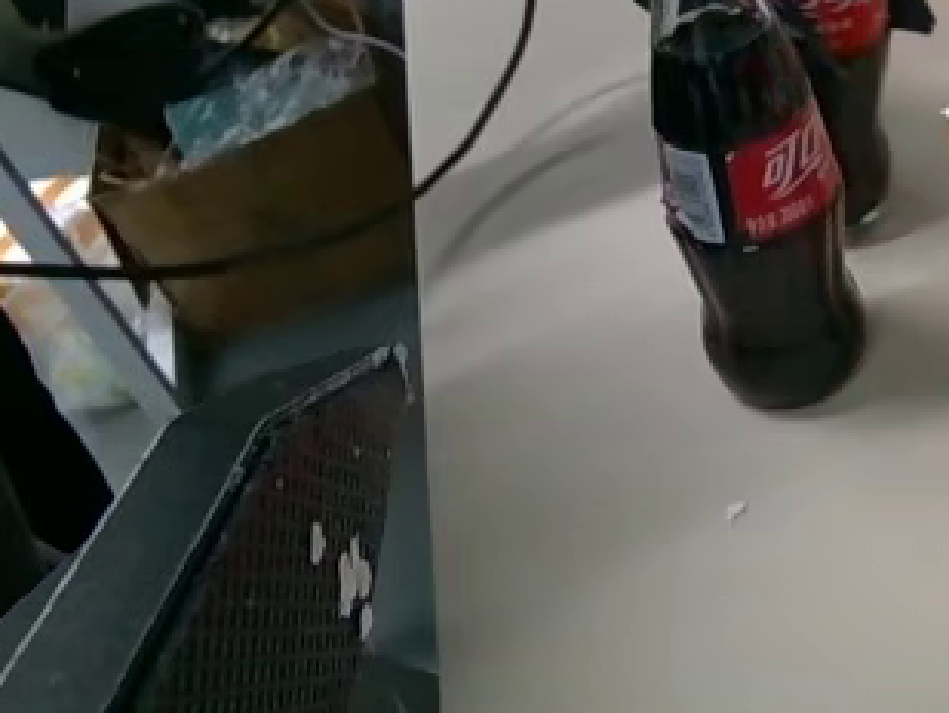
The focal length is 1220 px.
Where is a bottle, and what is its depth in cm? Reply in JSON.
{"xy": [741, 136], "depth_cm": 34.8}
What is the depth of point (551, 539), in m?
0.402
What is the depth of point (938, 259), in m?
0.452
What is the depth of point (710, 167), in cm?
35.4
